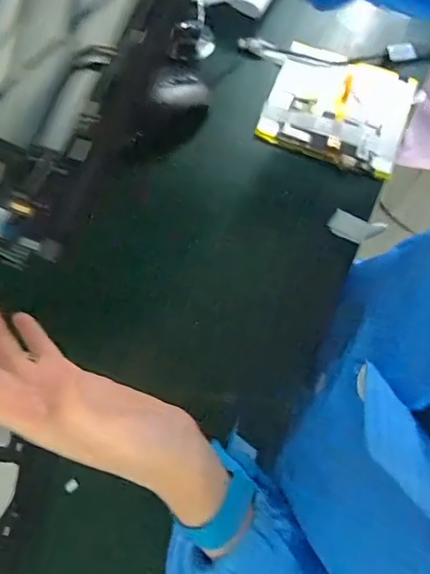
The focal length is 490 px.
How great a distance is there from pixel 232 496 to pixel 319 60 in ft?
1.37

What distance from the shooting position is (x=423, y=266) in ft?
1.19

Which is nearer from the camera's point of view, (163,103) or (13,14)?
(13,14)

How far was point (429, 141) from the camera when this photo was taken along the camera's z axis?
36.34 inches

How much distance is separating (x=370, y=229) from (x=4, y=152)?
0.988ft

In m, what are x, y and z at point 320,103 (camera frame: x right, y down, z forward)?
(0.103, -0.179, 0.472)

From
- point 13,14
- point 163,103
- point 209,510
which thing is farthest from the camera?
point 163,103

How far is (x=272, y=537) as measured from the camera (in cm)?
27.2

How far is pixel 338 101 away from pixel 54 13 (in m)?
0.29

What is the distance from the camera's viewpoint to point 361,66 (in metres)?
0.48

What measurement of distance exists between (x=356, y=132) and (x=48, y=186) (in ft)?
1.02

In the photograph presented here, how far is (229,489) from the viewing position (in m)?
0.27

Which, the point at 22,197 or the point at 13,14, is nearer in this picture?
the point at 22,197

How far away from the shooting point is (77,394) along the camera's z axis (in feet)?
0.87

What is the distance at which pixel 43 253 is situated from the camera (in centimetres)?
26.4

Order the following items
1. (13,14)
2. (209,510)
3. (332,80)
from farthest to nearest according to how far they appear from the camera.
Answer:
(332,80) > (13,14) > (209,510)

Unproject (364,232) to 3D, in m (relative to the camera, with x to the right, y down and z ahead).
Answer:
(0.130, -0.047, 0.427)

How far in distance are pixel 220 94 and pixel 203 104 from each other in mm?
26

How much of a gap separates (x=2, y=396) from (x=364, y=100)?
419 millimetres

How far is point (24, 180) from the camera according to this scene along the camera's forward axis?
261 mm

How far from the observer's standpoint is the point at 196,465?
257 mm

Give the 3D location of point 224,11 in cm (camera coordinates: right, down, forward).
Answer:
(1.0, -28.7, 50.1)

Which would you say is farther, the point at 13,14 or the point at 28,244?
the point at 13,14
